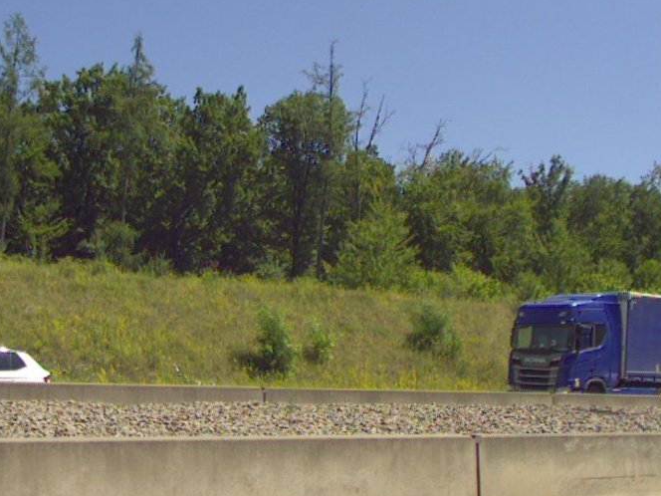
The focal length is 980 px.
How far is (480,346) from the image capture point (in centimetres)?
5032

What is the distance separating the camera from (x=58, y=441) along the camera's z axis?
6.91 metres

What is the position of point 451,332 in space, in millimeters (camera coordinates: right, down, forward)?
(5536, 3870, 48424)

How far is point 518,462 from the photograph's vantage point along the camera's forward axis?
10.1m

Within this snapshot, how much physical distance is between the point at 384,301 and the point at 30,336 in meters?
21.5

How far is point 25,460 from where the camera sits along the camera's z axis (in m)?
6.66

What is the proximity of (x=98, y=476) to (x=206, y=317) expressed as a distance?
33770 millimetres

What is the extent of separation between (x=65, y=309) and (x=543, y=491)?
28.7 metres

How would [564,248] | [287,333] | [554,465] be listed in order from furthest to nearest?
[564,248] > [287,333] > [554,465]

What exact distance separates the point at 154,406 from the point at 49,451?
3192 mm

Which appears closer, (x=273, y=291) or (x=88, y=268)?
(x=88, y=268)

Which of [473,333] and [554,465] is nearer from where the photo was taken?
[554,465]

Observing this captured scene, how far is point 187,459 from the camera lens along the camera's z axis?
24.9 feet

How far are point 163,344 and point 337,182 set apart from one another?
38.4 m

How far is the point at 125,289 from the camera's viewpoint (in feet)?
131

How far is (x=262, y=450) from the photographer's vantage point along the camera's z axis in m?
8.11

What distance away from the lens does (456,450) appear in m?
9.58

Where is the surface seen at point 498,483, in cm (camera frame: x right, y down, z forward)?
(160, 221, 986)

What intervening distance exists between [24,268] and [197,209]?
32.9 meters

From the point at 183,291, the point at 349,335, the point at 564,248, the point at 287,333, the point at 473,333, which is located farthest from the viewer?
the point at 564,248

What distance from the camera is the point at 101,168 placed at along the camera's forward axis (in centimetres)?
7216

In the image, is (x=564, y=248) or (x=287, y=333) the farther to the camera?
(x=564, y=248)

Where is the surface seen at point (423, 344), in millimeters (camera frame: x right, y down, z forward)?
(4177, 4358, 47458)
